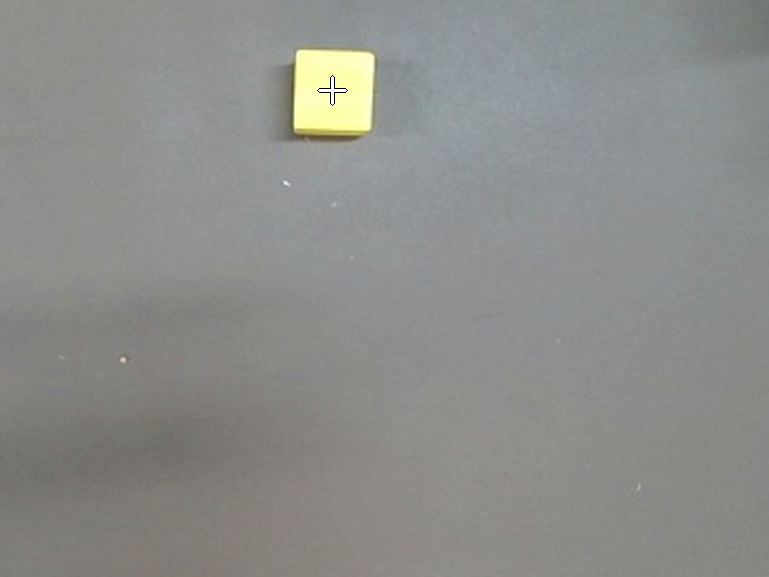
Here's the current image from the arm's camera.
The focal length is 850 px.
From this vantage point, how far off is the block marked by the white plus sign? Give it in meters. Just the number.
0.533
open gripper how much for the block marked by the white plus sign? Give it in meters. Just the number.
0.052
